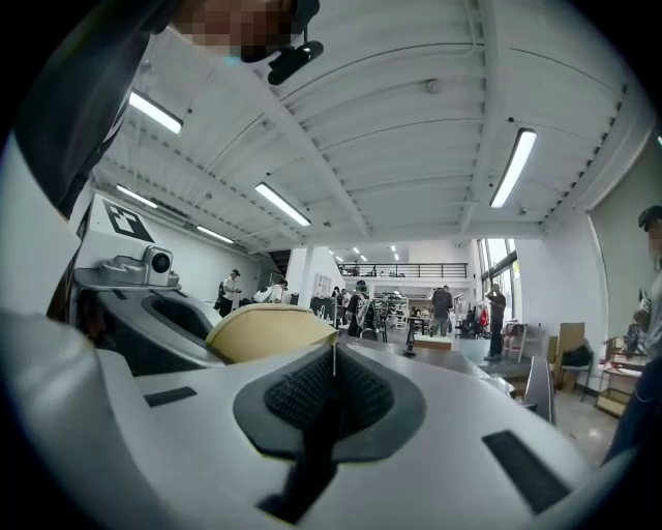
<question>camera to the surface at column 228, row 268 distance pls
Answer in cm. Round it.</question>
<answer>511cm or so.</answer>
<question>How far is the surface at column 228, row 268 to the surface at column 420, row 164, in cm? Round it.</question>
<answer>Best guess: 632cm.</answer>
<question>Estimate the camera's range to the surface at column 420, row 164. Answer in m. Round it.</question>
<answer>Looks like 1.91m.</answer>
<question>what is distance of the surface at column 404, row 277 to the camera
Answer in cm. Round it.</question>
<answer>Estimated at 487cm.</answer>
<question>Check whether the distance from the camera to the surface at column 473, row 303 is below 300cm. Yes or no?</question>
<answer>no</answer>
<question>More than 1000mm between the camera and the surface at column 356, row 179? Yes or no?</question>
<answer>yes</answer>
